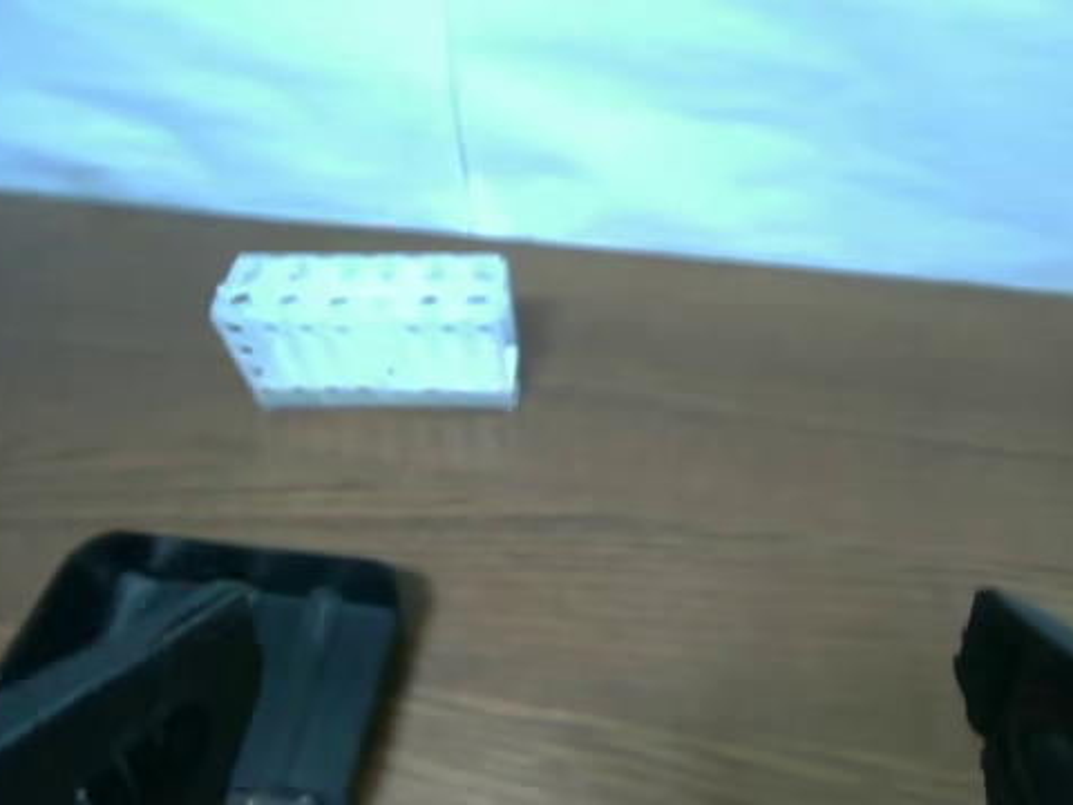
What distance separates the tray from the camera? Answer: 39.4 centimeters.
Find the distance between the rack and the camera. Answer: Roughly 45.5 centimeters.
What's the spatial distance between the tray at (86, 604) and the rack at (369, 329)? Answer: Close to 21.5 centimeters.
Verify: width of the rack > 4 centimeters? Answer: yes
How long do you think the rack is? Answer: Maybe 18.5 centimeters.
